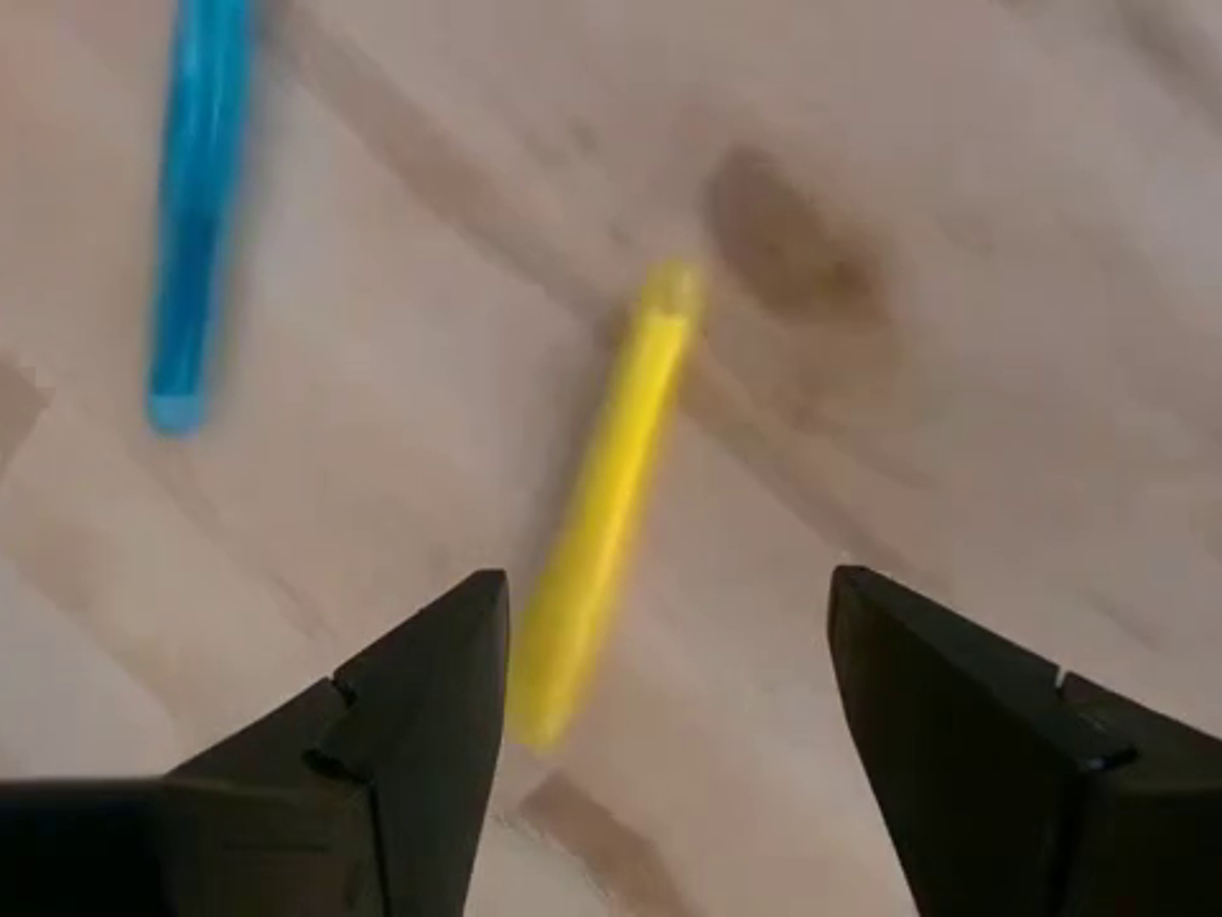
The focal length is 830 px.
To reach the yellow marker located at (566,622), does the blue marker located at (220,49) need to go left or right, judging by the image? Right
Which way in the image, up or down, should the robot move the blue marker located at (220,49) to put it at the yellow marker located at (566,622)? Down
